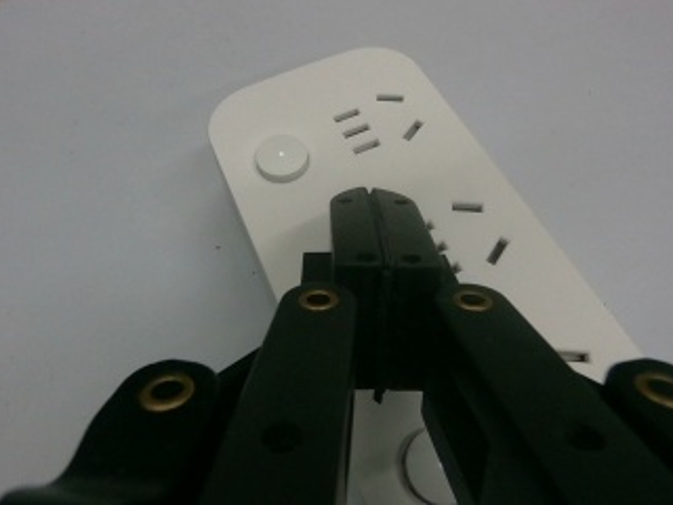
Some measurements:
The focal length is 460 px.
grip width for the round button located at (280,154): 0.014 m
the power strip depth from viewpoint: 0.131 m
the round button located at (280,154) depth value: 0.126 m
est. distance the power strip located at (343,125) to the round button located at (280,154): 0.021 m
